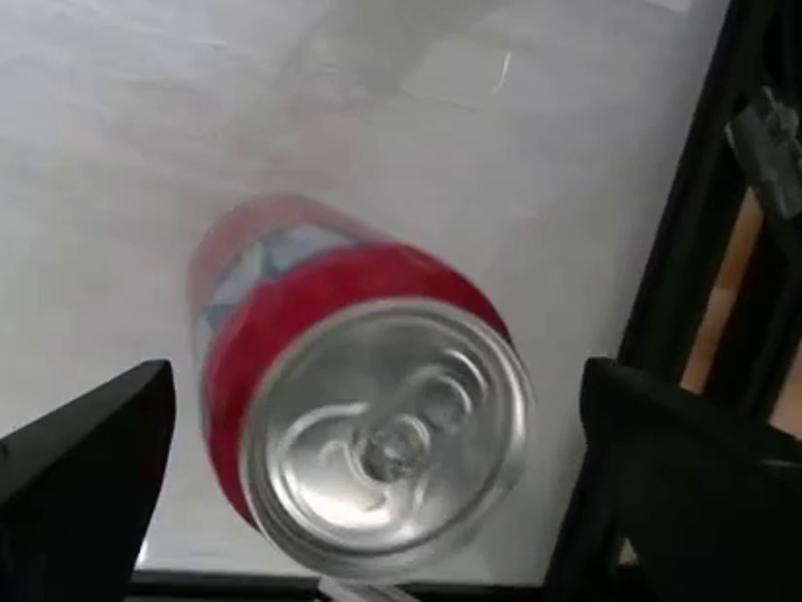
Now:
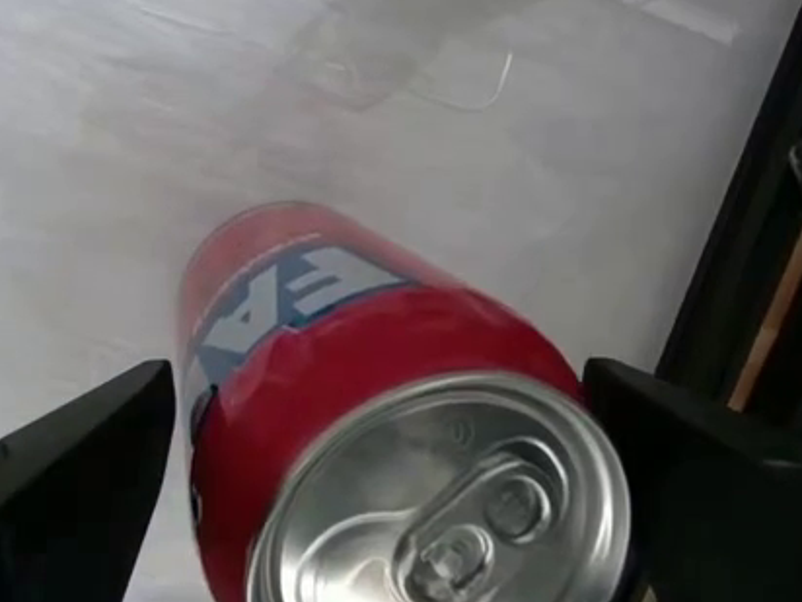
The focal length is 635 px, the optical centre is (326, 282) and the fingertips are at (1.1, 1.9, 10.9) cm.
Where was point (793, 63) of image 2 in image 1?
[726, 50]
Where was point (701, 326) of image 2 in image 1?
[659, 297]
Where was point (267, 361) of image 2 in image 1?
[252, 302]
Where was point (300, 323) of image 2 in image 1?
[276, 274]
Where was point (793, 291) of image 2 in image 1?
[743, 269]
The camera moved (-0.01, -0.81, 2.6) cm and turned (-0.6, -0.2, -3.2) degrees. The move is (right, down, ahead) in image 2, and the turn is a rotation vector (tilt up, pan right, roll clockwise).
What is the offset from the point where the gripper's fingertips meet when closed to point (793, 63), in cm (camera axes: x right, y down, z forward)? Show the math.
In image 1: (726, 50)
Lens distortion: small
Corrected for the turn = (726, 50) rotated by (0.6, 0.2, 3.2) degrees = (743, 65)
Disparity in x = 743 − 793 = -50 px
Pixels from centre = 743 − 326 = 417 px
Depth = (focal length × move right − pixels from centre × move ahead) ÷ disparity = (635 × (-0.01) − 417 × 2.6) ÷ (-50) = (-6.35 − 1084.2) ÷ (-50) = -1090.55 ÷ (-50) = 21.8 cm
Right of the camera ≈ 16.3 cm
Down from the camera ≈ -7.6 cm
From the fingertips = (right, down, depth) − fingertips = (16.3, -7.6, 21.8) − (1.1, 1.9, 10.9) = (15.2, -9.5, 10.9) cm
Is that point where the fingertips would close? no
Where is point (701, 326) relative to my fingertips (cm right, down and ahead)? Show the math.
In image 1: (659, 297)
Lens distortion: small
Corrected for the turn = (659, 297) rotated by (0.6, 0.2, 3.2) degrees = (661, 309)
Disparity in x = 661 − 701 = -40 px
Pixels from centre = 661 − 326 = 335 px
Depth = (focal length × move right − pixels from centre × move ahead) ÷ disparity = (635 × (-0.01) − 335 × 2.6) ÷ (-40) = (-6.35 − 871) ÷ (-40) = -877.35 ÷ (-40) = 21.9 cm
Right of the camera ≈ 13.1 cm
Down from the camera ≈ 1.5 cm
From the fingertips = (right, down, depth) − fingertips = (13.1, 1.5, 21.9) − (1.1, 1.9, 10.9) = (12.0, -0.4, 11.0) cm
Is that point where the fingertips would close? no
